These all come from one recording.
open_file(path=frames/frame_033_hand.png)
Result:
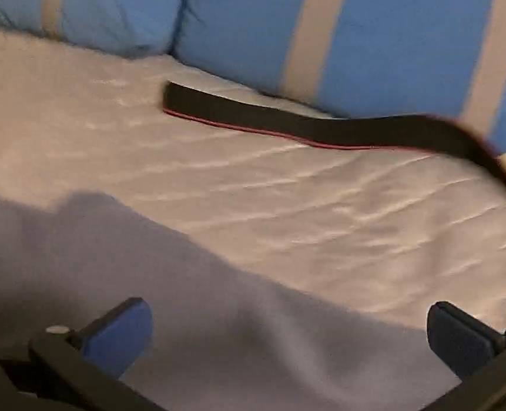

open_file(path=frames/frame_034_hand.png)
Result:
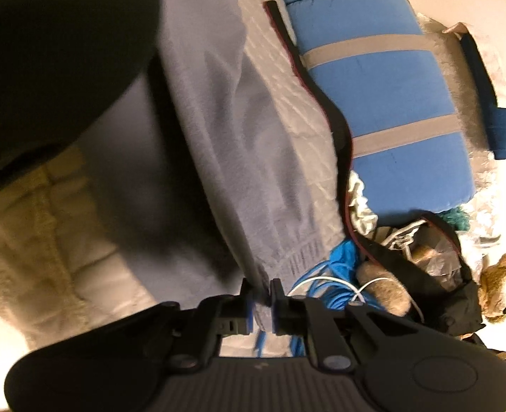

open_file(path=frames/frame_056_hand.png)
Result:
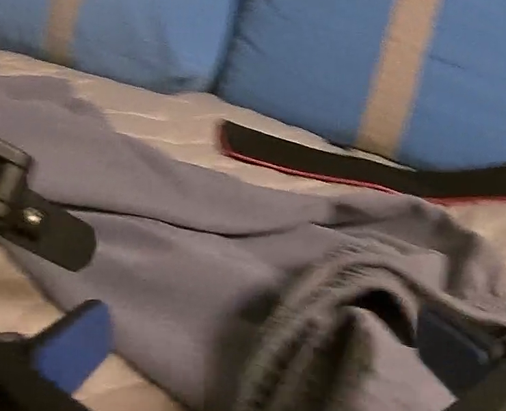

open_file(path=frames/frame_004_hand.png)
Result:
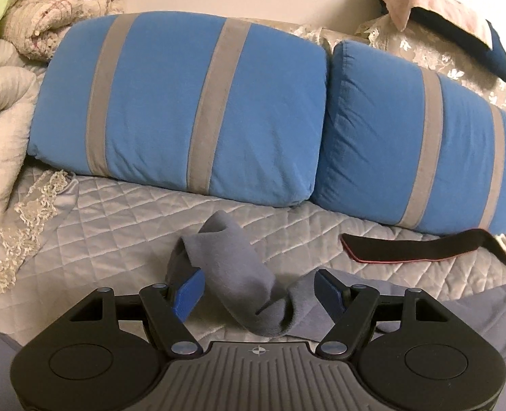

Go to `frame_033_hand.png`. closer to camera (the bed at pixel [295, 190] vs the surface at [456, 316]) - The surface at [456, 316].
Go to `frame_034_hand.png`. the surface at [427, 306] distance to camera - 0.395 m.
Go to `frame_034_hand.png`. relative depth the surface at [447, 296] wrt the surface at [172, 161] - 0.225 m.
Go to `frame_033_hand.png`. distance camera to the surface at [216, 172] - 0.432 m.
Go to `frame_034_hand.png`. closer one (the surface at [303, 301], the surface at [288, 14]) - The surface at [303, 301].
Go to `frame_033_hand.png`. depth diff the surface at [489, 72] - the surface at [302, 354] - 0.200 m.
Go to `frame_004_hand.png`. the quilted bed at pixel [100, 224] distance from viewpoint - 0.356 m.
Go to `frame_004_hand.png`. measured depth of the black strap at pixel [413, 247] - 0.386 m.
